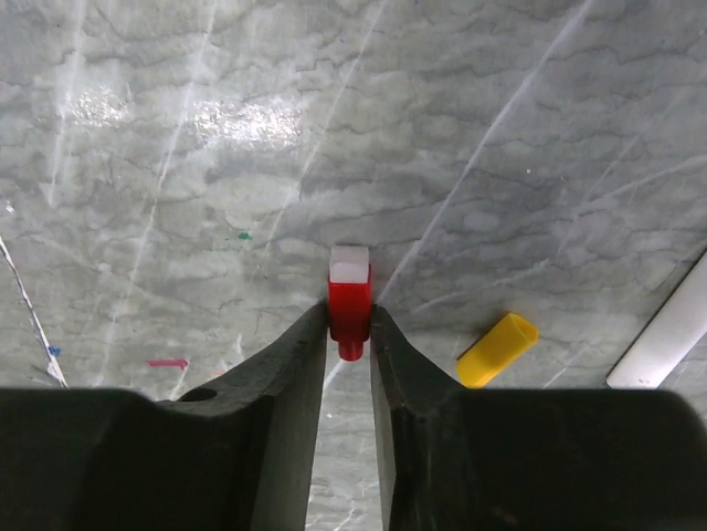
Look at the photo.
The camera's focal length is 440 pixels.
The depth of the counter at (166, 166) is 12.3 cm.
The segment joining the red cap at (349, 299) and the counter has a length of 6.6 cm.
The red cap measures 1.3 cm across.
